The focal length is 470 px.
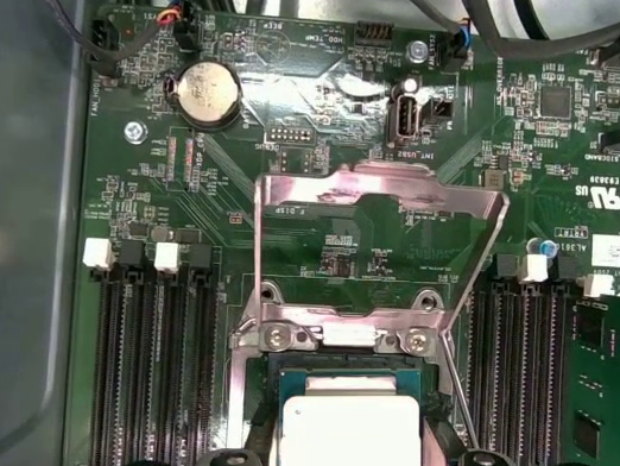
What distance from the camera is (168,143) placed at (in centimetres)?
16.0

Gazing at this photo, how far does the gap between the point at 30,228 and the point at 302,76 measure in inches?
3.83

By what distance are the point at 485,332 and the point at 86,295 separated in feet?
0.44

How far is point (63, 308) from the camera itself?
6.02 inches

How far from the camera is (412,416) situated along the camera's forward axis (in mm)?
144

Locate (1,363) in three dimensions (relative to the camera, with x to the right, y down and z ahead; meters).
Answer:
(-0.080, 0.034, 0.124)

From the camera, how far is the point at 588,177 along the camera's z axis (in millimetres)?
167

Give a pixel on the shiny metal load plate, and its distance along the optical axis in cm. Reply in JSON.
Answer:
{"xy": [377, 220], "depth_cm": 16.3}

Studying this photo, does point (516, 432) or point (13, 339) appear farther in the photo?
point (516, 432)

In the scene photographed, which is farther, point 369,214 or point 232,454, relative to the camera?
point 369,214

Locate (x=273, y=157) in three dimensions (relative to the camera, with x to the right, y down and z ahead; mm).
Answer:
(-12, -26, 162)

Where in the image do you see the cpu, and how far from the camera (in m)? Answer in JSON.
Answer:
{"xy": [348, 452], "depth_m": 0.145}

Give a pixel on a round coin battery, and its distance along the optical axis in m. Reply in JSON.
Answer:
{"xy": [207, 94], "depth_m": 0.155}

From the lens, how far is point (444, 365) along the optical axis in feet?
0.53

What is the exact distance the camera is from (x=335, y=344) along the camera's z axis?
0.16 metres

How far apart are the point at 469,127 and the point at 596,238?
0.202 ft

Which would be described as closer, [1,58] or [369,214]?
[1,58]

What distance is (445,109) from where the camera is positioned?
0.16 metres

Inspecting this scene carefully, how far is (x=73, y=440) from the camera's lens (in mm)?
155
